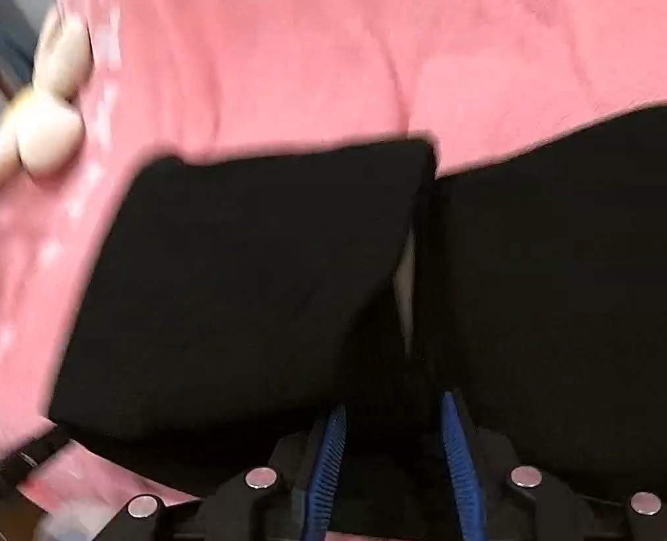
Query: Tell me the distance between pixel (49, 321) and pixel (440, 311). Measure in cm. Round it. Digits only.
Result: 45
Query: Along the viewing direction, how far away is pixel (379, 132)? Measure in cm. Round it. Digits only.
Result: 34
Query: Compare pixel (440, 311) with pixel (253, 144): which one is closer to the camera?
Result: pixel (440, 311)
